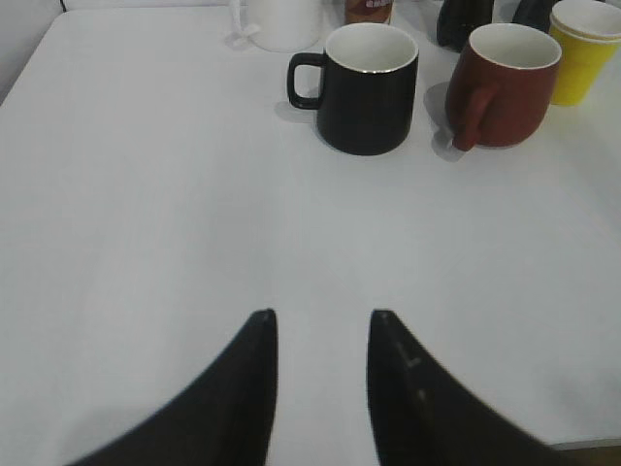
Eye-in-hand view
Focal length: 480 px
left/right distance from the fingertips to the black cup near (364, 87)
Right 3.9 cm

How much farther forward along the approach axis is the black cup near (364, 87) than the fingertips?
29.9 cm

